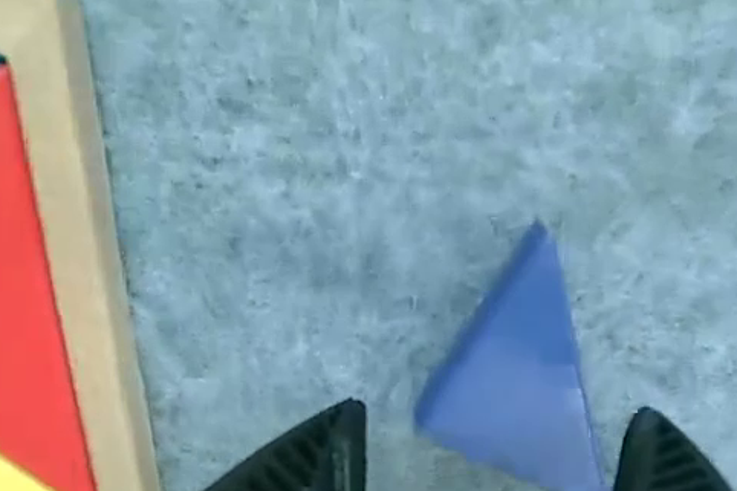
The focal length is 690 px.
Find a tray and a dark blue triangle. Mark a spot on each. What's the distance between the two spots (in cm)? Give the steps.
Tray: at (92, 276), depth ≈ 12.8 cm
Dark blue triangle: at (516, 373), depth ≈ 13.1 cm
Offset in the image plane ≈ 8.1 cm
Depth offset = 13.1 − 12.8 = 0.3 cm
Total distance = √(offset in the image plane² + depth offset²) = √(8.1² + 0.3²) = 8.1 cm
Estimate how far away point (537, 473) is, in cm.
13.8
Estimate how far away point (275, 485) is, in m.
0.100
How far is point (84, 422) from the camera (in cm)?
14.1
